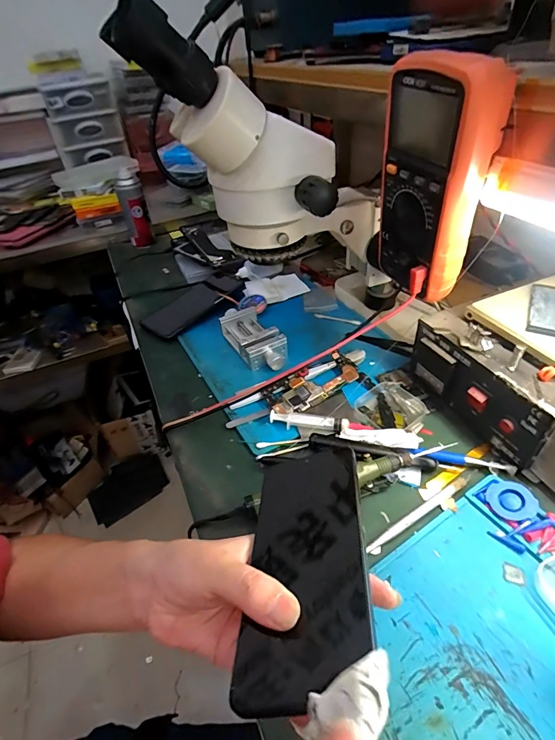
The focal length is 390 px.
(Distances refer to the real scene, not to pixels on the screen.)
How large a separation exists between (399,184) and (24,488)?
126.0 centimetres

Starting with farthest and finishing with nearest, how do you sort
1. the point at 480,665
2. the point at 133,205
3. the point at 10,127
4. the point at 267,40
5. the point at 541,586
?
the point at 10,127
the point at 133,205
the point at 267,40
the point at 541,586
the point at 480,665

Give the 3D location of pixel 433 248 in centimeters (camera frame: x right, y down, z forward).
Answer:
(13.1, -10.2, 32.9)

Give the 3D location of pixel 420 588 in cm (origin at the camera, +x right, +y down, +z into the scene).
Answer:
(11.1, 17.0, 30.4)

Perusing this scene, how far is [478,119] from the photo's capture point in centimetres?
25.9

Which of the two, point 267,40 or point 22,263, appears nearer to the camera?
point 267,40

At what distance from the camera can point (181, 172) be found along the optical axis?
0.925 metres

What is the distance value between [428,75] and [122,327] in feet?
3.026

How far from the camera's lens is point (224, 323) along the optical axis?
56.4 centimetres

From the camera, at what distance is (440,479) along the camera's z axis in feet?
1.232

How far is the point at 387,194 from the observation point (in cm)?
35.6

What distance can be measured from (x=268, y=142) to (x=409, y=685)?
1.401ft

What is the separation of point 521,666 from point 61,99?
1.274m

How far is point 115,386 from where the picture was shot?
1.330 metres

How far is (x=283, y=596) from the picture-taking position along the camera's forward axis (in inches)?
8.32

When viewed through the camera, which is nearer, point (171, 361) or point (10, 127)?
point (171, 361)

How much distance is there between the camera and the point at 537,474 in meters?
0.361

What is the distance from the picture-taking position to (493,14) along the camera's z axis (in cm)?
40.3

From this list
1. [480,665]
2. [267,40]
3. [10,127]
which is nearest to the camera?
[480,665]

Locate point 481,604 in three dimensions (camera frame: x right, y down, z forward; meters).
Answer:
(0.151, 0.174, 0.290)

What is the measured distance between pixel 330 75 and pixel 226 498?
20.90 inches

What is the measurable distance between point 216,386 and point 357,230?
0.836 ft

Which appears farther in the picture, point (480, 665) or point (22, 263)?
point (22, 263)
